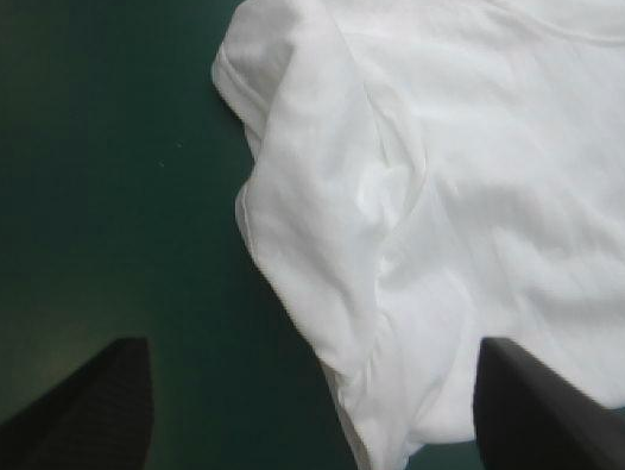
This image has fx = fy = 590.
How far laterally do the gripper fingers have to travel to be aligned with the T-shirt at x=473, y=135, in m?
From here, 0.085 meters right.

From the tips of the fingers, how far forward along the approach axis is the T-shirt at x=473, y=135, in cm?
20.1 centimeters ahead.

